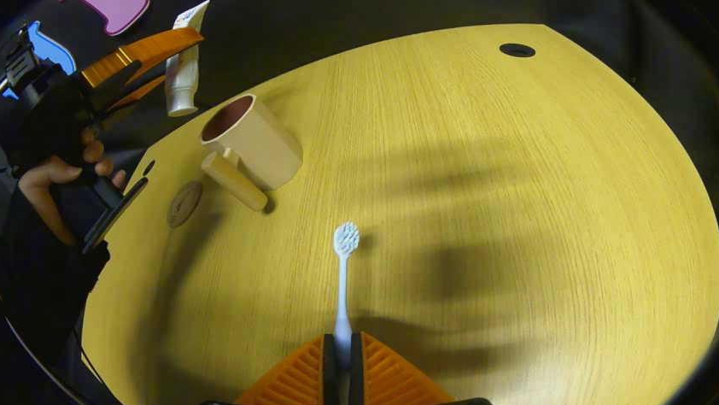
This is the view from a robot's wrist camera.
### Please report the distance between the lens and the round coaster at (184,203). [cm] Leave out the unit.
38

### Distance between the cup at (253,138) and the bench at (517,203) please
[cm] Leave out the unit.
25

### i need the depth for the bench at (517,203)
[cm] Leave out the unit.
20

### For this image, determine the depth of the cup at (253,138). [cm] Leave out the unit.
26

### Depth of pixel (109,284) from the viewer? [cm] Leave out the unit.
38

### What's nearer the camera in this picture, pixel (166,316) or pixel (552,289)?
pixel (552,289)

